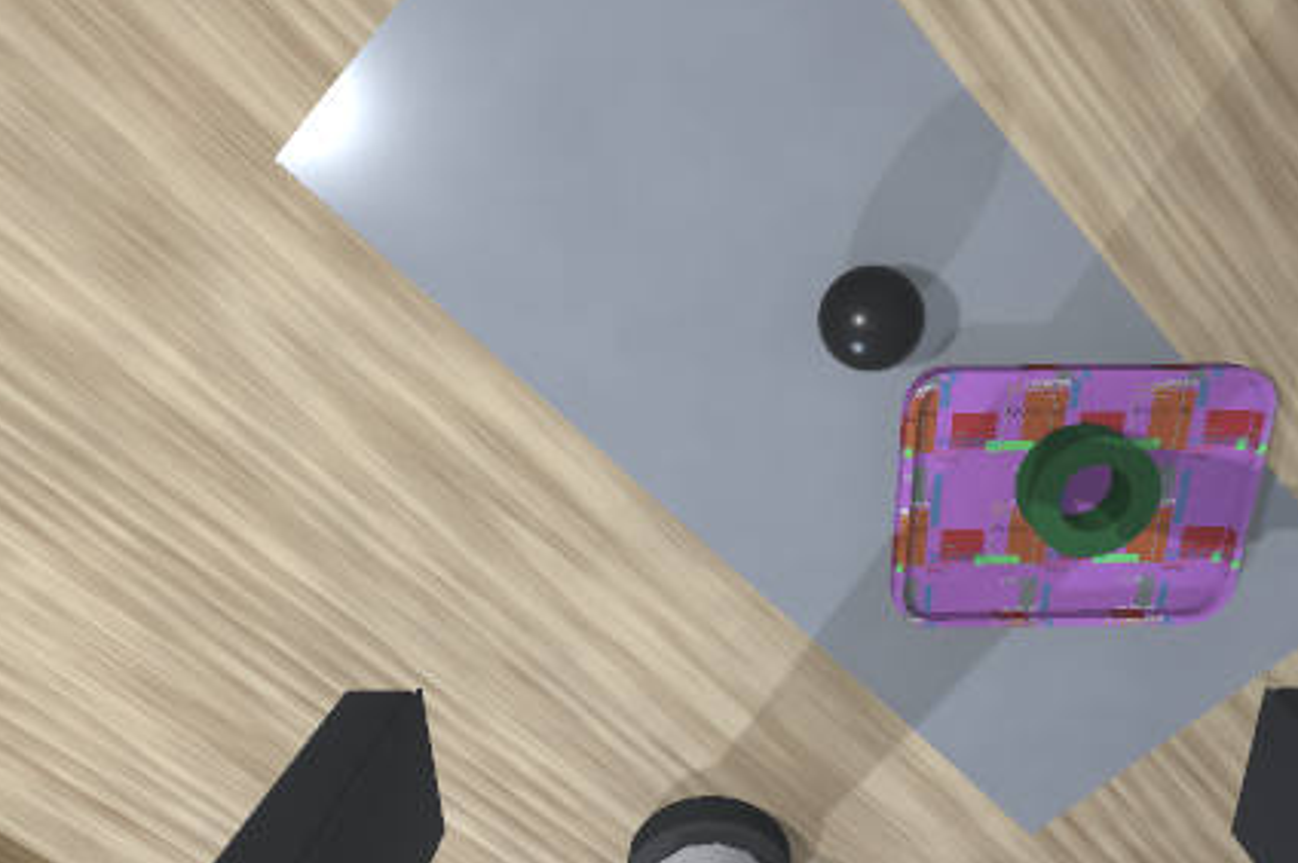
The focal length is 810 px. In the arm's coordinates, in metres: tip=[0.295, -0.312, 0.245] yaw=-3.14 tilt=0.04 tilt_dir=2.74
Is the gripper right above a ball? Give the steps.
Ball: pixel (870, 319)
Where the gripper would land: (752, 343)
Gap right in the picture ≈ 0.043 m
Gap up in the picture ≈ 0.018 m
Picture right, in the arm's axes = (cos(yaw), sin(yaw)) = (cos(-3.14), sin(-3.14)) = (-1.000, -0.002)
Picture up, in the arm's axes = (-sin(yaw), cos(yaw)) = (0.002, -1.000)
Move = gap right × picture right + gap up × picture up = 0.043 × (-1.000, -0.002) + 0.018 × (0.002, -1.000) = (-0.043, -0.018) m
Goal = tip + move = (0.295, -0.312) + (-0.043, -0.018) = (0.252, -0.330) m
Length of the move = √((-0.043)² + (-0.018)²) = 0.047 m
Lined up (within 0.02 m)? 0.047 ≥ 0.02, so no
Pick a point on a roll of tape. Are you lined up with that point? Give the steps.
Roll of tape: pixel (1109, 512)
Where the gripper would land: (752, 343)
Gap right in the picture ≈ 0.161 m
Gap up in the picture ≈ -0.078 m
Picture right, in the arm's axes = (cos(yaw), sin(yaw)) = (cos(-3.14), sin(-3.14)) = (-1.000, -0.002)
Picture up, in the arm's axes = (-sin(yaw), cos(yaw)) = (0.002, -1.000)
Move = gap right × picture right + gap up × picture up = 0.161 × (-1.000, -0.002) + (-0.078) × (0.002, -1.000) = (-0.161, 0.078) m
Goal = tip + move = (0.295, -0.312) + (-0.161, 0.078) = (0.134, -0.234) m
Length of the move = √((-0.161)² + 0.078²) = 0.179 m
Lined up (within 0.02 m)? 0.179 ≥ 0.02, so no
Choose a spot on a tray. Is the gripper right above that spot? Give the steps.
Tray: pixel (984, 530)
Where the gripper would land: (752, 343)
Gap right in the picture ≈ 0.109 m
Gap up in the picture ≈ -0.091 m
Picture right, in the arm's axes = (cos(yaw), sin(yaw)) = (cos(-3.14), sin(-3.14)) = (-1.000, -0.002)
Picture up, in the arm's axes = (-sin(yaw), cos(yaw)) = (0.002, -1.000)
Move = gap right × picture right + gap up × picture up = 0.109 × (-1.000, -0.002) + (-0.091) × (0.002, -1.000) = (-0.109, 0.091) m
Goal = tip + move = (0.295, -0.312) + (-0.109, 0.091) = (0.186, -0.221) m
Length of the move = √((-0.109)² + 0.091²) = 0.142 m
Lined up (within 0.02 m)? 0.142 ≥ 0.02, so no
